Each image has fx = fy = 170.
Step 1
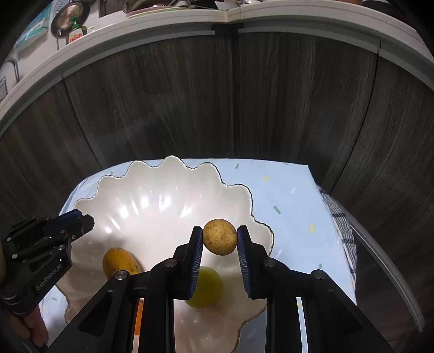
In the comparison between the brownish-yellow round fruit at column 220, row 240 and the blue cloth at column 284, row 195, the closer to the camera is the brownish-yellow round fruit.
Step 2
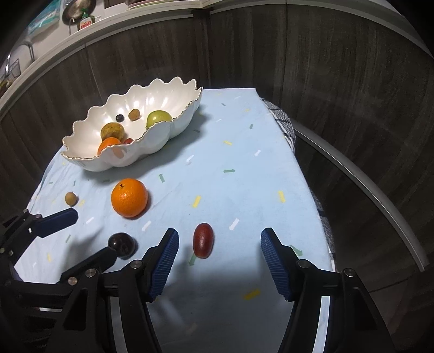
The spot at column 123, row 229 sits 16.6cm from the camera.
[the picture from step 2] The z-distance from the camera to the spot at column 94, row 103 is 41.7cm.
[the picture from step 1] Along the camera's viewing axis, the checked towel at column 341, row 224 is 21.5cm out.
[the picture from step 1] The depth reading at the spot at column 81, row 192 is 29.4cm.
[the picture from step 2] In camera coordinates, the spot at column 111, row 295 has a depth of 5.8cm.
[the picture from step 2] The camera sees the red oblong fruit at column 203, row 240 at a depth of 14.1cm.
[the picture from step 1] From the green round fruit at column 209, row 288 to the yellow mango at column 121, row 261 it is 11.2cm.
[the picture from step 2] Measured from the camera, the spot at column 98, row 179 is 22.3cm away.
